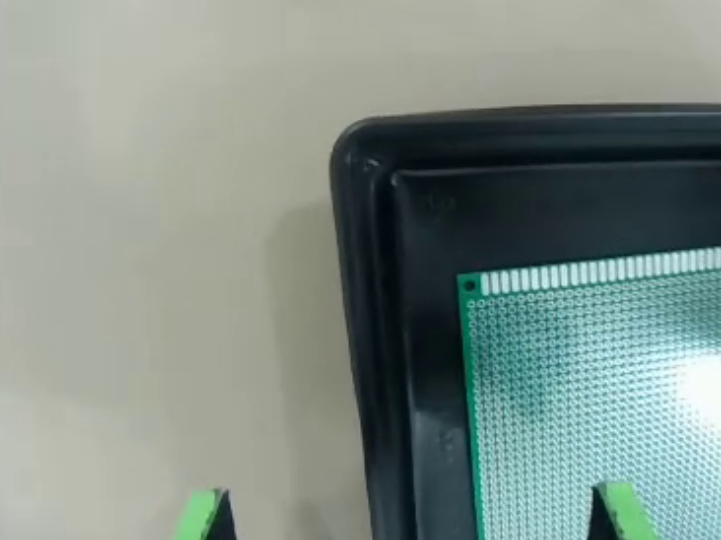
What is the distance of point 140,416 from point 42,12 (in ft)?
0.357

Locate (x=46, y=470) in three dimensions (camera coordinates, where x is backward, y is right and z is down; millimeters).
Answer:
(-188, -93, 57)

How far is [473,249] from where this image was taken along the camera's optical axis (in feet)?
0.561

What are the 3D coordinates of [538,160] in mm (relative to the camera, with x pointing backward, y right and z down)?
(-157, 40, -25)

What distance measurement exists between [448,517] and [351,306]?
0.080m

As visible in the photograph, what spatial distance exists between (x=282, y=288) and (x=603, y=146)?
8.3 centimetres

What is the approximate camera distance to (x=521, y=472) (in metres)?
0.185

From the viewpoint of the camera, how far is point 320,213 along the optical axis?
0.558 feet

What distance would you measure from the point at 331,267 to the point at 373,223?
0.112 feet

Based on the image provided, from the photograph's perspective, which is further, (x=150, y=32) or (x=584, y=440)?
(x=584, y=440)

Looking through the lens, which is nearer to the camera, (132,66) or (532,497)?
(132,66)

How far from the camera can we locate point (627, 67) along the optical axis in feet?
0.526

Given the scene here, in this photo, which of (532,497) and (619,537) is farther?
(532,497)

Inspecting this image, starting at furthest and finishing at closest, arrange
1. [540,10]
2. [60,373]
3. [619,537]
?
1. [60,373]
2. [540,10]
3. [619,537]

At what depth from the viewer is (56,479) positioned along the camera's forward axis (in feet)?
0.617

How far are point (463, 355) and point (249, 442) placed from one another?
62 millimetres

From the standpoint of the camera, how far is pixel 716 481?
0.186m

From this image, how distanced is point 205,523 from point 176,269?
6.9 cm

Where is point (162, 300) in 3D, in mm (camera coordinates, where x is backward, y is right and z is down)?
(-175, -50, 8)

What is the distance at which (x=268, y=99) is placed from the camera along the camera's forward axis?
16.4 cm

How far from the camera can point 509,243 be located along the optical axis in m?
0.171

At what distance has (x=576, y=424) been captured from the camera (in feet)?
0.595

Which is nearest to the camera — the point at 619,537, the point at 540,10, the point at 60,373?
the point at 619,537
